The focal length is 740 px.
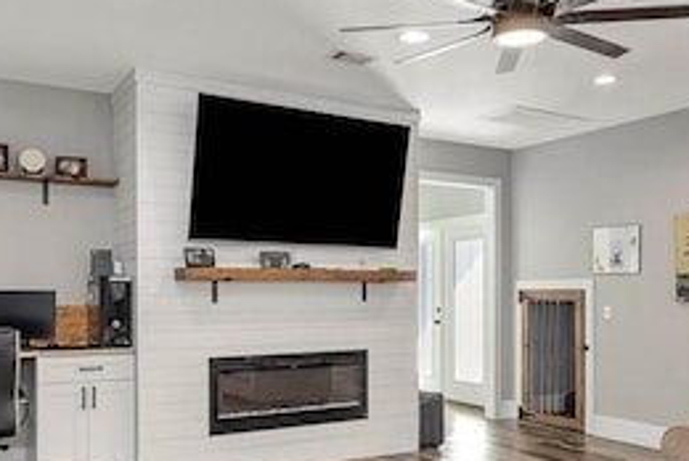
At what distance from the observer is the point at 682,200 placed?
5.72 meters

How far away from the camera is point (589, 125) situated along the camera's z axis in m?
6.39

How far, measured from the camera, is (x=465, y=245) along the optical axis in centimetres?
819

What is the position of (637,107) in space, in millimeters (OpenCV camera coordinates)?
(2275, -923, 5773)

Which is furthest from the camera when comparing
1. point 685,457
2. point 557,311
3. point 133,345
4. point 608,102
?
point 557,311

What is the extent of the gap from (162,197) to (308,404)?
5.77 ft

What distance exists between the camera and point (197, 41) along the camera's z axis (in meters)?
4.31

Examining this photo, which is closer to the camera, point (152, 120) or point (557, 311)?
point (152, 120)

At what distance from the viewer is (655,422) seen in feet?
18.9

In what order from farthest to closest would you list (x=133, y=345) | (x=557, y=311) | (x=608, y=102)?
(x=557, y=311), (x=608, y=102), (x=133, y=345)

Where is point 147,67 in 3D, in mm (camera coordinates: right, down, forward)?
(-1213, -978, 4765)

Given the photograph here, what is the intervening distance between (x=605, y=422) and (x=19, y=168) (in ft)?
16.4

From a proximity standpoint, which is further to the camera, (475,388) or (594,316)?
(475,388)

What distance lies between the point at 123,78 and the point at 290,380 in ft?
7.56

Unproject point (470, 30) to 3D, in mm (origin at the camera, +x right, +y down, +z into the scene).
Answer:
(680, -1041, 4060)

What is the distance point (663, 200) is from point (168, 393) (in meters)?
4.09

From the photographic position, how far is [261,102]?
517 cm

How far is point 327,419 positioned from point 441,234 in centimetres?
367

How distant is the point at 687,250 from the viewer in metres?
5.61

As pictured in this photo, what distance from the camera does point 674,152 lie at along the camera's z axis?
582cm

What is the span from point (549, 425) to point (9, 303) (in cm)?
468

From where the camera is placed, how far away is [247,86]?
512 centimetres

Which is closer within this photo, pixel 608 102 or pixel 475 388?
pixel 608 102
